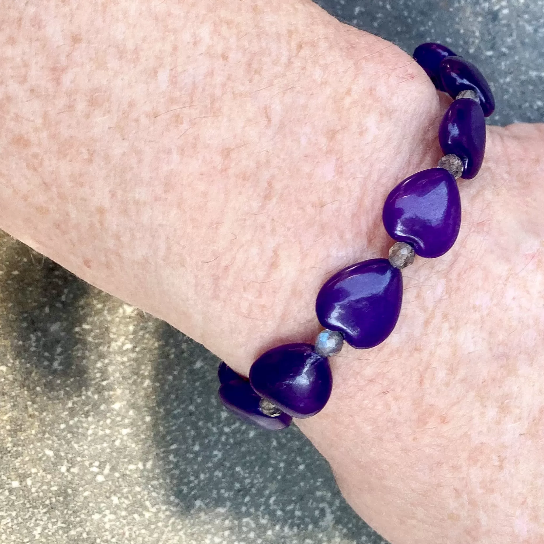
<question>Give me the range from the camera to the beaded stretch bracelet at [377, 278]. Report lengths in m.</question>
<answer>It's 0.177 m away.</answer>
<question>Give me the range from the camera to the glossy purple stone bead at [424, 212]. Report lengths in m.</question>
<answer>It's 0.177 m away.</answer>
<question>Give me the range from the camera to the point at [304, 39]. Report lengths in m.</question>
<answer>It's 0.184 m away.</answer>
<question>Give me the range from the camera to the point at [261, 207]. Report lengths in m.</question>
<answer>It's 0.179 m away.</answer>
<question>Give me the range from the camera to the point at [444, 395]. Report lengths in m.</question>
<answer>It's 0.190 m away.</answer>
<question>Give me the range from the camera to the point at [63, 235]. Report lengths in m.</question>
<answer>It's 0.185 m away.</answer>
